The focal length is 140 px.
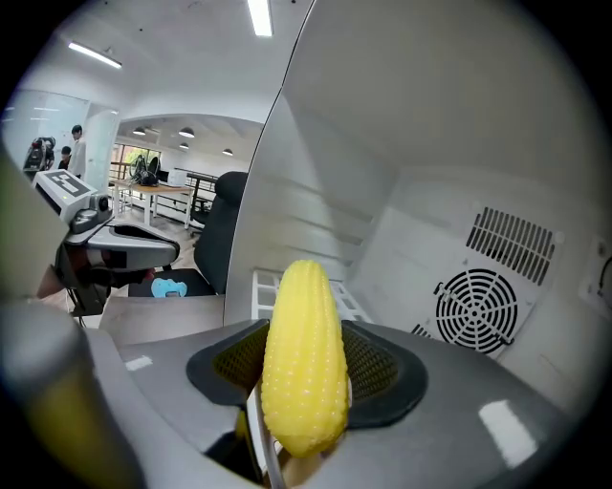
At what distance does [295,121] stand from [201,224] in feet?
9.894

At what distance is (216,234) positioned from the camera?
746 millimetres

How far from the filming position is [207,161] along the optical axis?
3473 mm

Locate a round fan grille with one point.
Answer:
[478,306]

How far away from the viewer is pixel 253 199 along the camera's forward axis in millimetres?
163

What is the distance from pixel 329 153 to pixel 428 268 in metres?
0.188

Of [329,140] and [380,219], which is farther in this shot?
[380,219]

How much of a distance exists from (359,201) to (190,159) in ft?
17.997

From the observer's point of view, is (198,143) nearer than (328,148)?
No

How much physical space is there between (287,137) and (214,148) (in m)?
5.012

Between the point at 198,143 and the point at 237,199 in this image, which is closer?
the point at 237,199

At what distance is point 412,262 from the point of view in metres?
0.164

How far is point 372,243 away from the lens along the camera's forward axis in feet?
0.749

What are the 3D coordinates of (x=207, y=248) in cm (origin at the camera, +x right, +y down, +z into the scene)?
(-61.4, 2.0, 79.3)

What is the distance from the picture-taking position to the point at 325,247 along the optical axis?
21.4 cm

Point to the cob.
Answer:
(303, 355)

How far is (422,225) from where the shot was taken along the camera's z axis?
0.525 ft

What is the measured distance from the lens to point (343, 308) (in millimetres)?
190

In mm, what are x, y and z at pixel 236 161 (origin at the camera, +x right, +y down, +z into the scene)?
(-1984, -2394, 3554)
